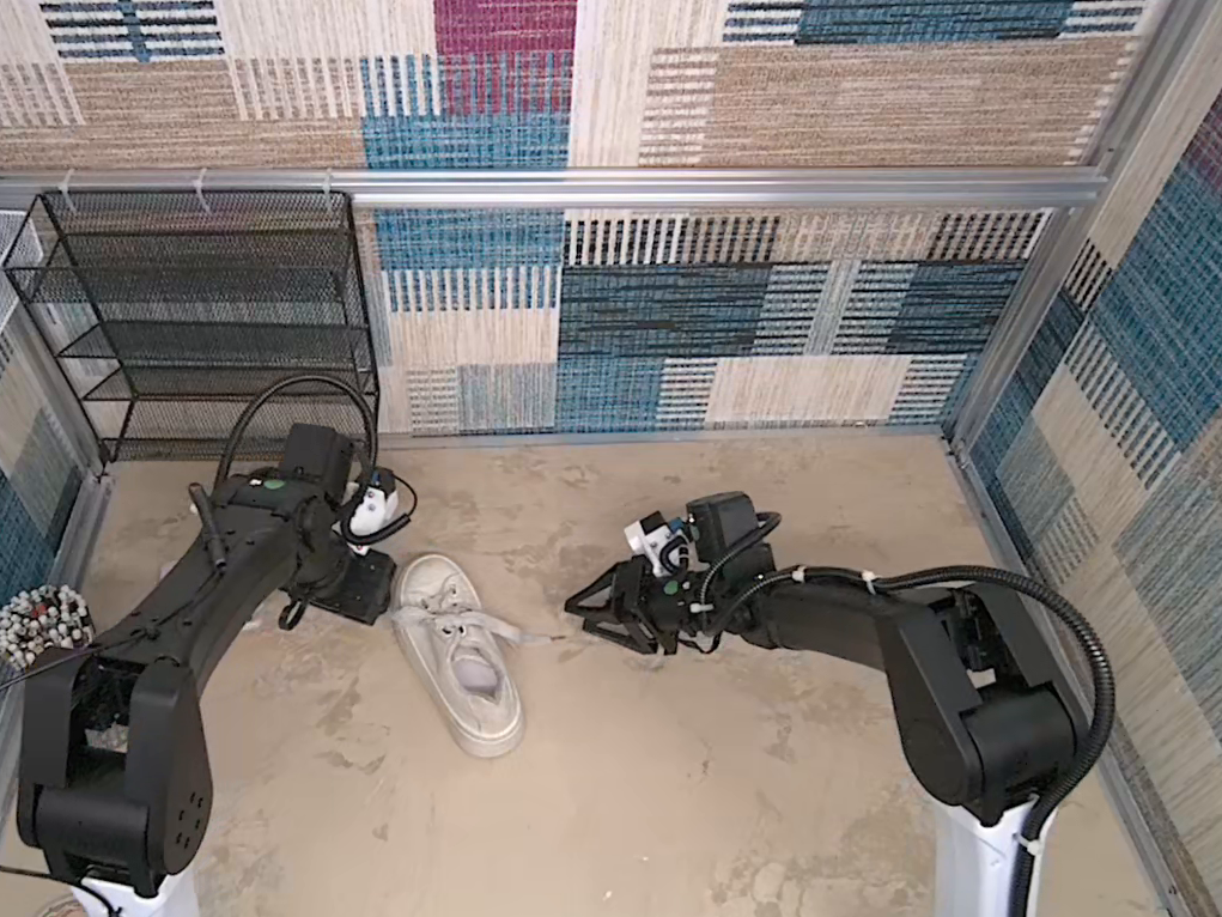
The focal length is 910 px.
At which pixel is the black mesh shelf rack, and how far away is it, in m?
(189, 327), 1.119 m
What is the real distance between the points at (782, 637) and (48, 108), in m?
0.862
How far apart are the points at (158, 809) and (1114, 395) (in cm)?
101.0
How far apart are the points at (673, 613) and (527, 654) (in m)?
0.197
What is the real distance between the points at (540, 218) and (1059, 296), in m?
0.611
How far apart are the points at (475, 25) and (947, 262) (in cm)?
61.2
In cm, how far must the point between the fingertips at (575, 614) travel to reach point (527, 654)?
8.0
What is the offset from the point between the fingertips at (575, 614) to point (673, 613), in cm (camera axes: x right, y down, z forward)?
8.9, -1.0, -8.8
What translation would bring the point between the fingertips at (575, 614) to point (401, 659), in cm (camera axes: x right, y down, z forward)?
-19.1, 5.2, 2.6
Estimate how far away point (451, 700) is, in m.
0.927
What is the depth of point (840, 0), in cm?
83.7
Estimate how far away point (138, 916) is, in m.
0.546
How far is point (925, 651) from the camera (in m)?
0.573
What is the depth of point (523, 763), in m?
0.945
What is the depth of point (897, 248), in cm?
105.6
